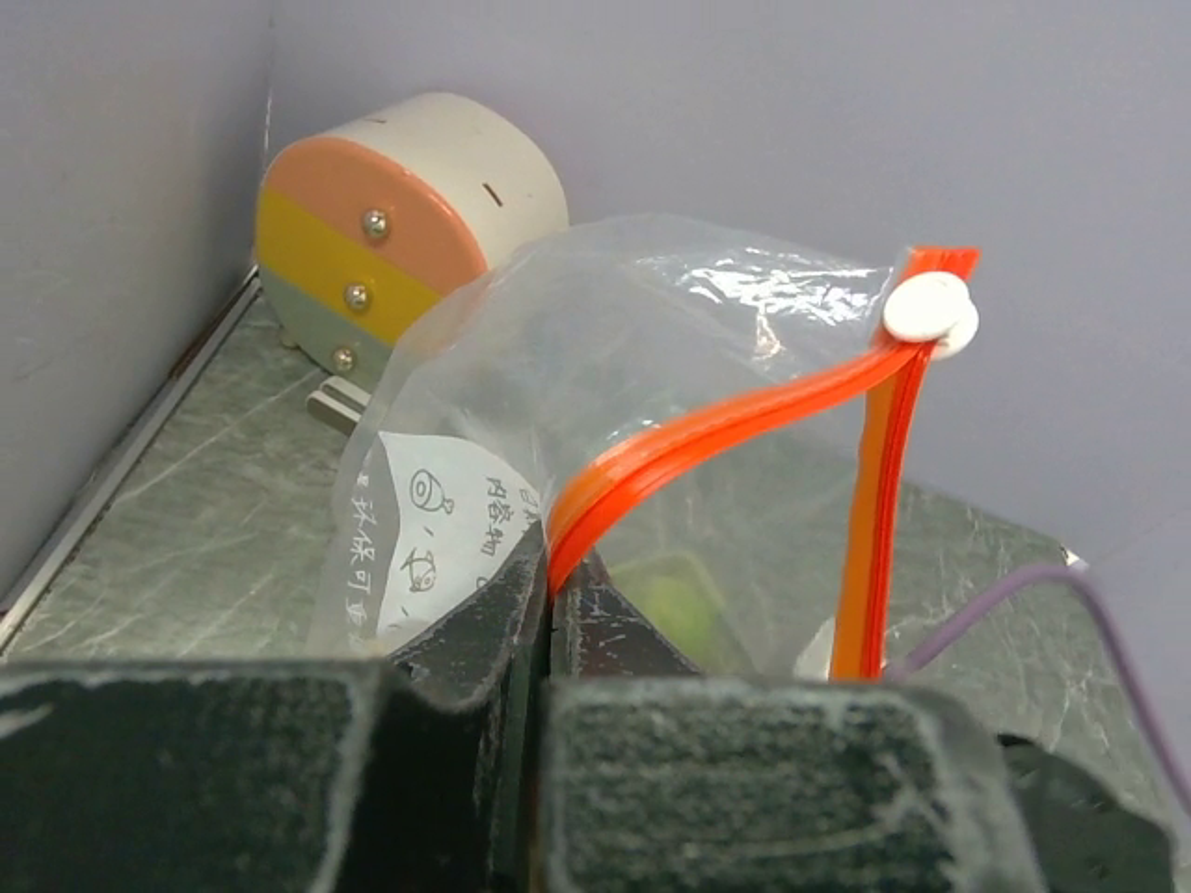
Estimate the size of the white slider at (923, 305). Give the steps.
Physical span ≈ 1.7 cm
Endpoints: (895, 289), (974, 334)
Span in pixels = √((974 - 895)² + (334 - 289)²) = 91 px
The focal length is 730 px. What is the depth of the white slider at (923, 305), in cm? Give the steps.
Distance = focal length × physical span / span in pixels = 730 × 1.7 / 91 = 13.6 cm
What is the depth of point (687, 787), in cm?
3.0
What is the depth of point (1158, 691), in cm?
89.7
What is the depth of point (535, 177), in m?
0.646
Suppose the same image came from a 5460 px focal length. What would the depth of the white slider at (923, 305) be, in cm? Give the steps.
Distance = focal length × physical span / span in pixels = 5460 × 1.7 / 91 = 102.0 cm
